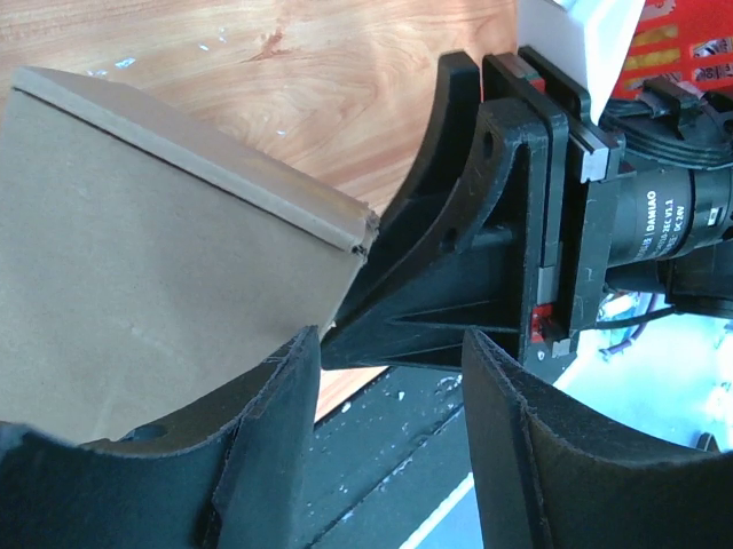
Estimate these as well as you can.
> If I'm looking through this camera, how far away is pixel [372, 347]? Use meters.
From the viewpoint of this photo, pixel [372, 347] is 0.188 meters away.
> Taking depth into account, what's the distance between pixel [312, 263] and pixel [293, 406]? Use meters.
The 3D distance between pixel [312, 263] and pixel [293, 406] comes to 0.052 meters.
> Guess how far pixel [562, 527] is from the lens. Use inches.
The z-distance from the camera to pixel [562, 527] is 2.4 inches.
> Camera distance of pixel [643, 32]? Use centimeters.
From the lens, pixel [643, 32] is about 32.8 centimeters away.
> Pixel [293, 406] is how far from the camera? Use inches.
Relative to the camera, pixel [293, 406] sits at a depth of 4.3 inches.
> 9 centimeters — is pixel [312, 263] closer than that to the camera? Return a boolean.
False
